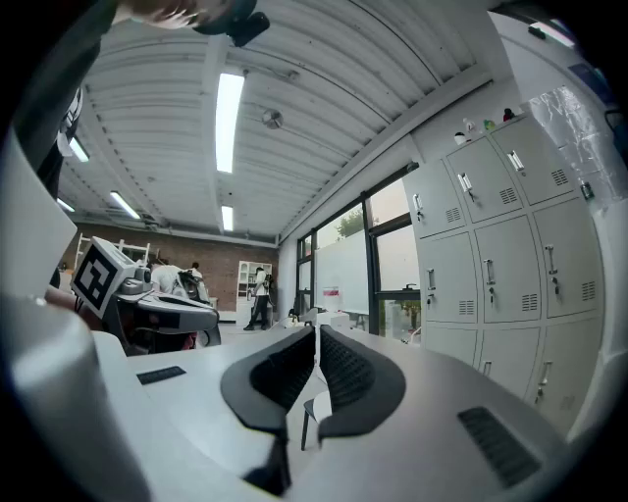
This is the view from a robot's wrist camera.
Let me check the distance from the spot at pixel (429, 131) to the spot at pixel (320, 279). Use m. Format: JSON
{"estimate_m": 3.05}

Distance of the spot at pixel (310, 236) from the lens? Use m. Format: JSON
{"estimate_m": 3.95}

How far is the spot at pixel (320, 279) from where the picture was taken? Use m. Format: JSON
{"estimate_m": 3.21}

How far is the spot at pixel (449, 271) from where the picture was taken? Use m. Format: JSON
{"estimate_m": 0.60}

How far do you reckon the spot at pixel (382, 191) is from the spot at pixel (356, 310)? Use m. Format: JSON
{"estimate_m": 1.85}

